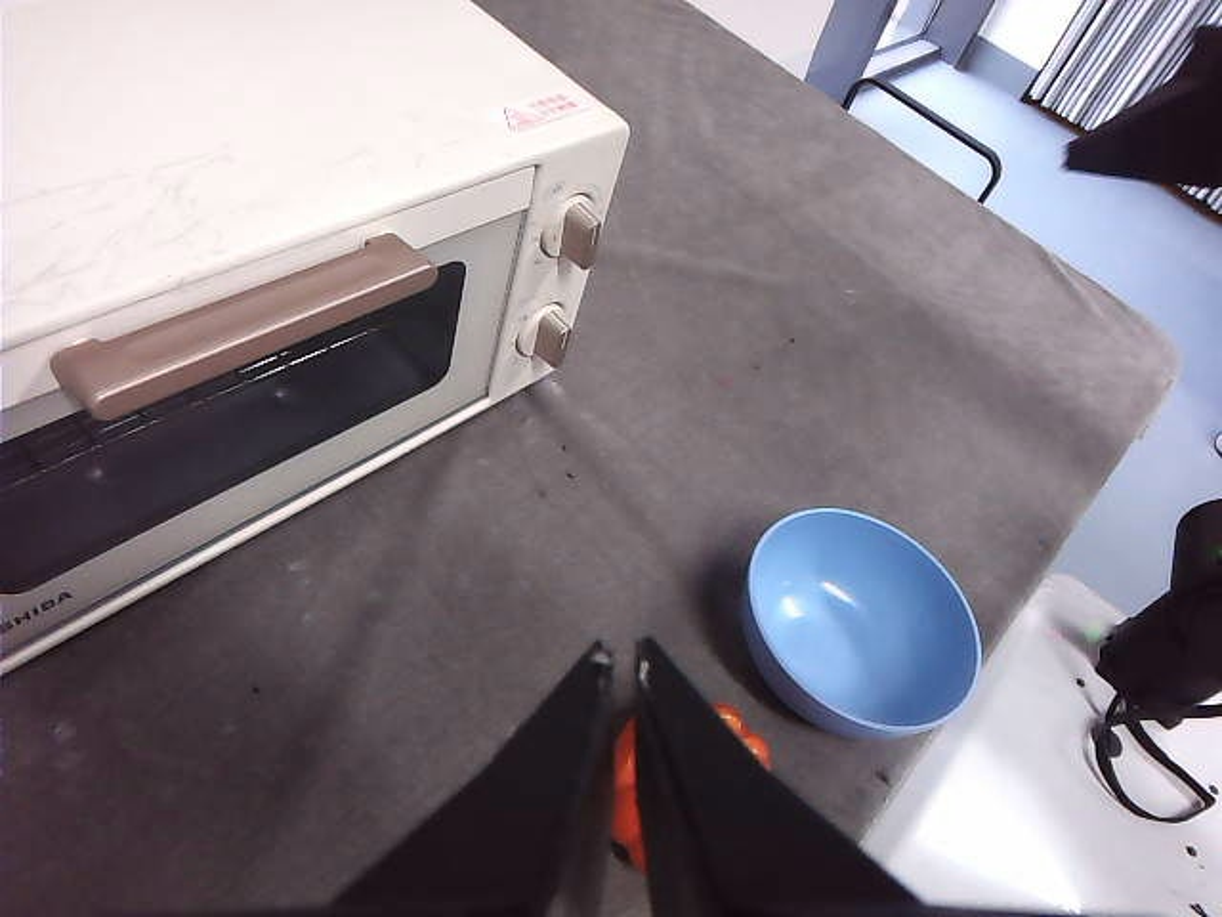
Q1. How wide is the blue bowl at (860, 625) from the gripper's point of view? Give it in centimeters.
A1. 13.5 centimeters

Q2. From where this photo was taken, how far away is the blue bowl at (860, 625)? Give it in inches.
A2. 20.6 inches

